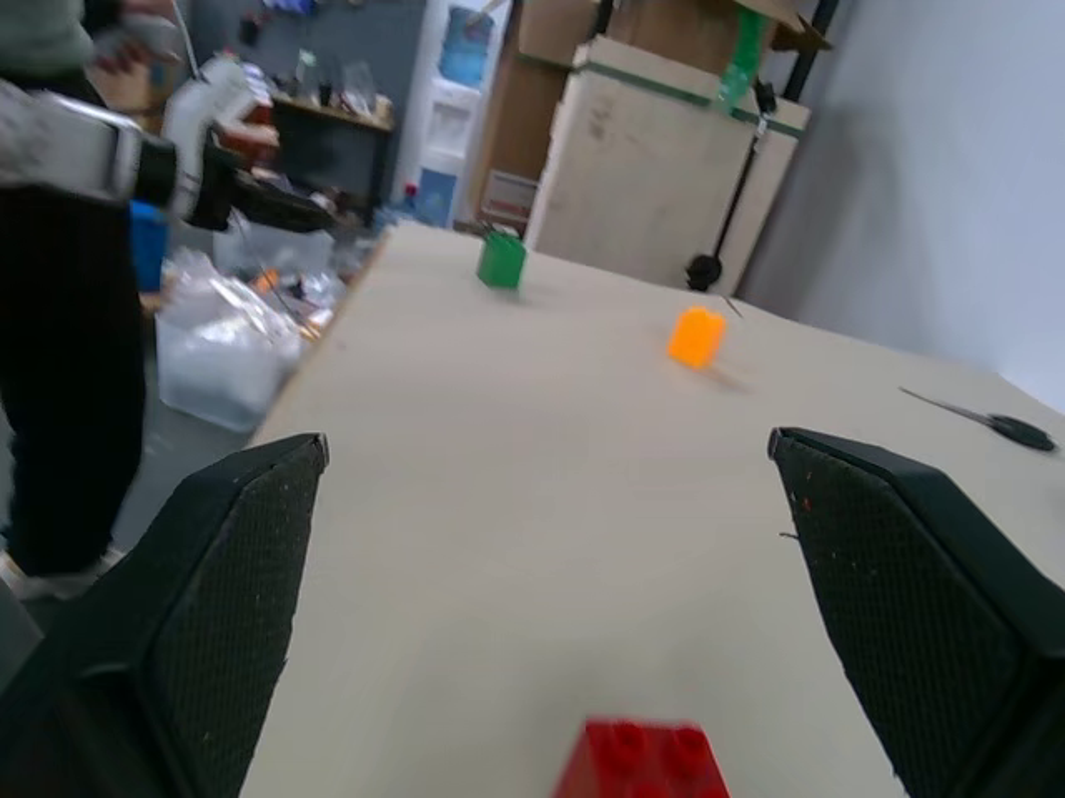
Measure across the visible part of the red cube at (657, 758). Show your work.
Physical size ~ 3.4 cm
Edges: (569, 758), (714, 758)
Size in pixels = 714 - 569 = 145 px
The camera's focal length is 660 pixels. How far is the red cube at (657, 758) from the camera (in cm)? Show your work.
Depth = focal length * physical size / size in pixels = 660 * 3.4 / 145 = 15.5 cm
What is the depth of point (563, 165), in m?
1.290
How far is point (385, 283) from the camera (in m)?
0.541
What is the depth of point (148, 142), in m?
0.404
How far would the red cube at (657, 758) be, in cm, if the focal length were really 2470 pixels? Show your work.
Depth = focal length * physical size / size in pixels = 2470 * 3.4 / 145 = 57.9 cm
